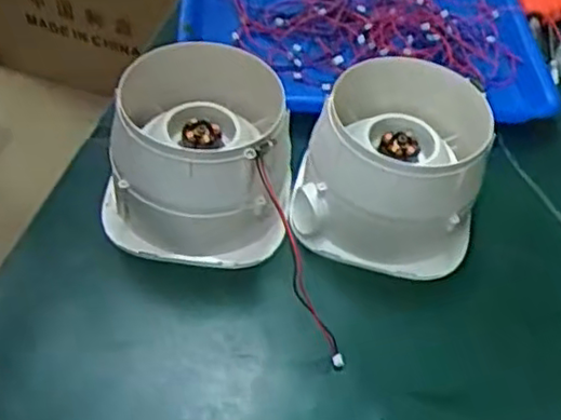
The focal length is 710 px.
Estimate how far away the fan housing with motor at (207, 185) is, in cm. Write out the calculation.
Edge pixels: (198, 42), (199, 266)
Physical size ≈ 16.4 cm
Size in the image = sqrt((199 - 198)^2 + (266 - 42)^2) = 224 px
Depth = focal length * physical size / size in the image = 710 * 16.4 / 224 = 52.0 cm
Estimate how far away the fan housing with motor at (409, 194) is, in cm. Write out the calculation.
Edge pixels: (422, 59), (366, 269)
Physical size ≈ 16.1 cm
Size in the image = sqrt((422 - 366)^2 + (269 - 59)^2) = 217 px
Depth = focal length * physical size / size in the image = 710 * 16.1 / 217 = 52.7 cm
